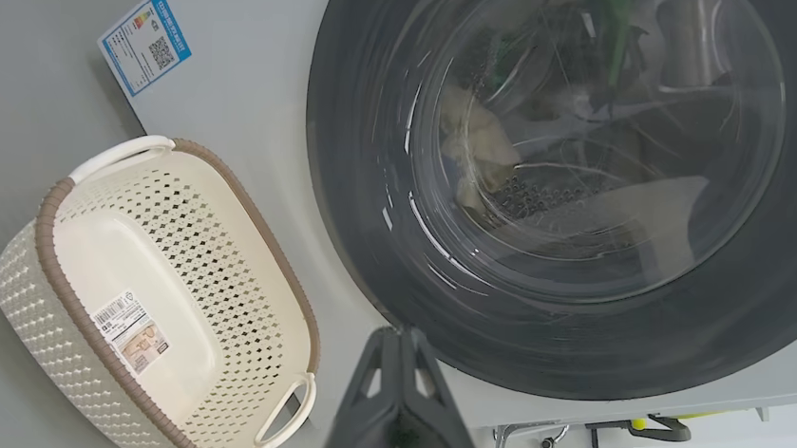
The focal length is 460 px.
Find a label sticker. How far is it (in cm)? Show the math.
Pixel: (144, 44)
Endpoints: (128, 18), (167, 72)
Span in pixels = √((167 − 128)² + (72 − 18)²) = 67 px
True span ≈ 6.9 cm
Depth = focal length × true span ÷ span in pixels = 460 × 6.9 ÷ 67 = 47.4 cm
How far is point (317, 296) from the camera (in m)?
0.559
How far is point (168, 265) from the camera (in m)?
0.537
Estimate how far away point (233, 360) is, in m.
0.563
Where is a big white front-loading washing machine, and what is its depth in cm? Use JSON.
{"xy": [605, 158], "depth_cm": 41.5}
